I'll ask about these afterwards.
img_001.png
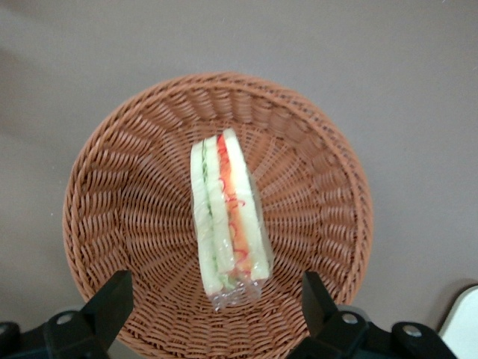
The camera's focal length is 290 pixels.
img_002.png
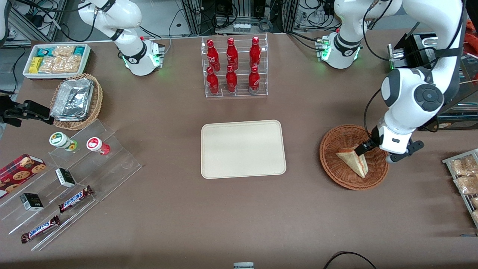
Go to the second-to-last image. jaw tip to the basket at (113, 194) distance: 19.1 cm
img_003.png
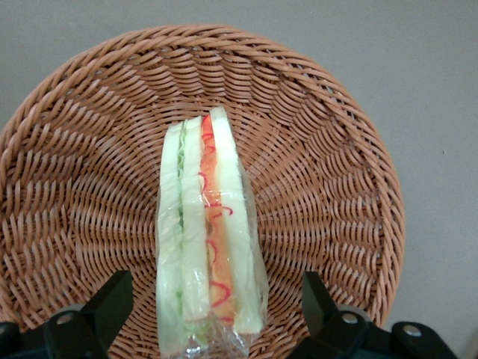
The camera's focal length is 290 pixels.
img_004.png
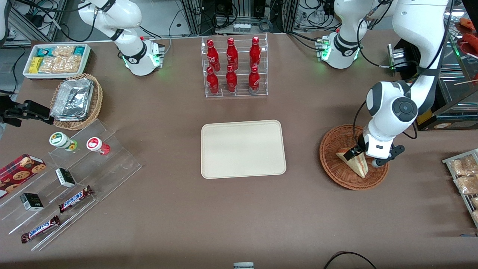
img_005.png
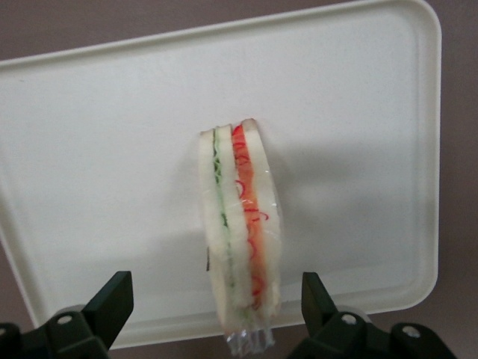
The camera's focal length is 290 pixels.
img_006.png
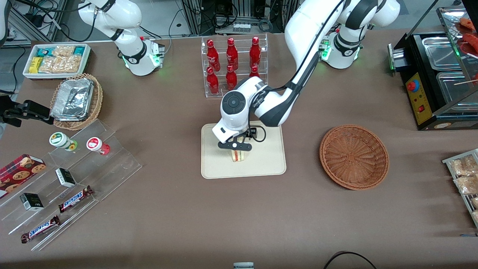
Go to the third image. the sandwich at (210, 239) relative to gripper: 0.3 cm to the left, 2.9 cm up and 1.9 cm back
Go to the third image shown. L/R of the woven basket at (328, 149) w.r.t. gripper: right
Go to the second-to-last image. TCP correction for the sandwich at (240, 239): 1.2 cm to the right and 1.4 cm up
